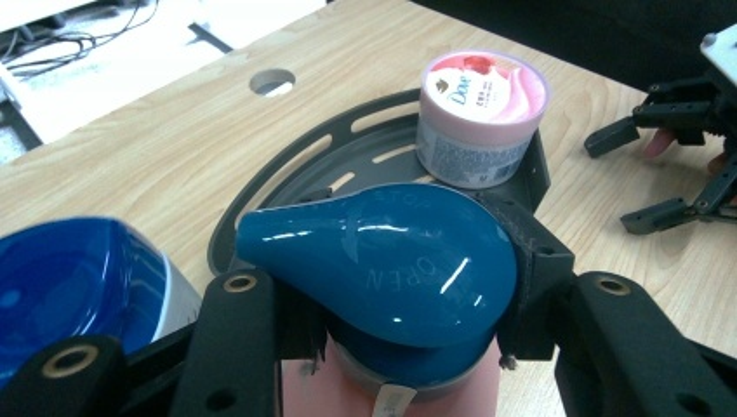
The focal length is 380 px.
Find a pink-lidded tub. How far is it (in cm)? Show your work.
Location: (484, 92)
Edges: (420, 112), (535, 127)
Apparent size = sqrt((535 - 420)^2 + (127 - 112)^2) = 116 px
True size: about 8.4 cm
Distance = focal length * true size / apparent size = 380 * 8.4 / 116 = 27.5 cm
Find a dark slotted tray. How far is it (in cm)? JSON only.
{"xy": [364, 158], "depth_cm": 33.5}
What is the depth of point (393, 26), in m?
0.48
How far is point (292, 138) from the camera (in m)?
0.35
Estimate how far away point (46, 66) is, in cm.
146.6
